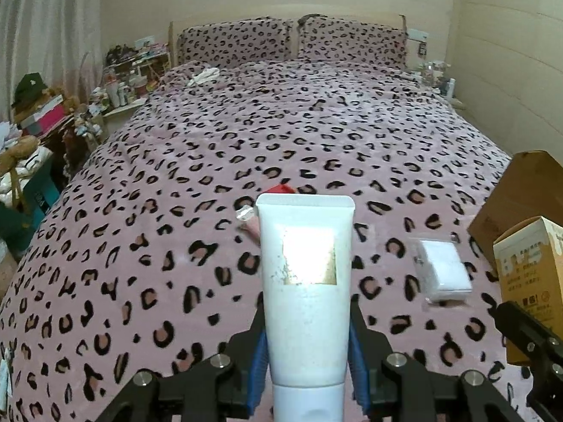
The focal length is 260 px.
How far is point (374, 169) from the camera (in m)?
0.496
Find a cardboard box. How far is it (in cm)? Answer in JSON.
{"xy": [530, 264], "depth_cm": 11.0}
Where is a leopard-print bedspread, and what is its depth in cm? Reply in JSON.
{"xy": [138, 272], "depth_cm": 32.9}
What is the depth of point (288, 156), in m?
0.524
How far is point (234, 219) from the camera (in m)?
0.401
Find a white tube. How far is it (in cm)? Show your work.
Position in the image: (305, 229)
Opposite edges: (265, 316), (349, 319)
Apparent size = √((349 - 265)² + (319 - 316)²) = 84 px
Actual size ≈ 3.2 cm
Depth = focal length · actual size / apparent size = 260 · 3.2 / 84 = 9.9 cm
